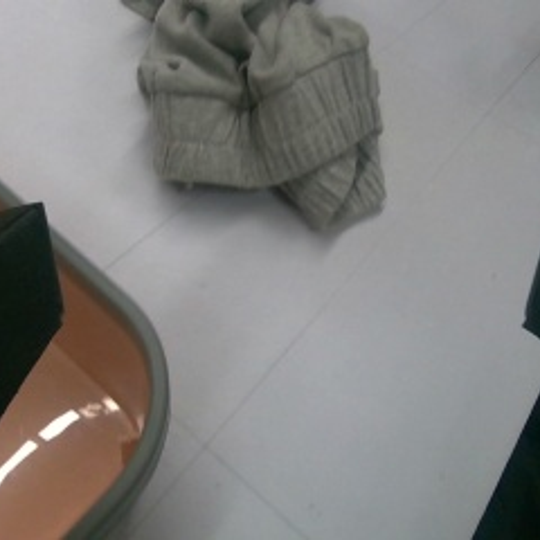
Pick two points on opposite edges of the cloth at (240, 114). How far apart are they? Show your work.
Actual span ≈ 11.7 cm
Edges: (154, 114), (379, 114)
Span in pixels = 379 − 154 = 225 px
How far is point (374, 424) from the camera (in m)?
0.219
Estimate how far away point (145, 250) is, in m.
0.248
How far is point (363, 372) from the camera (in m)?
0.232
